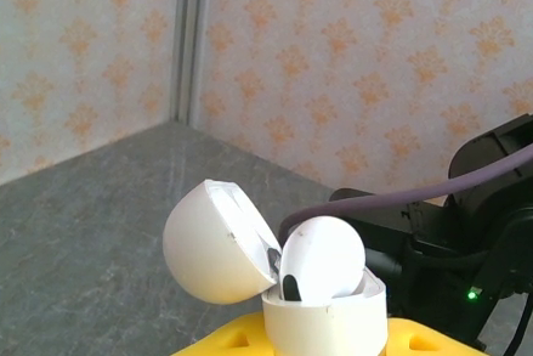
If you traced a finger across the picture starting from its left side, would it hit the lid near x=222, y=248 after the white earbud near x=322, y=263?
A: no
B: yes
A
Suppose a tracker confused the two and placed the white earbud near x=322, y=263 at the lid's location. In the image, is its error toward the left or right?
A: left
B: right
A
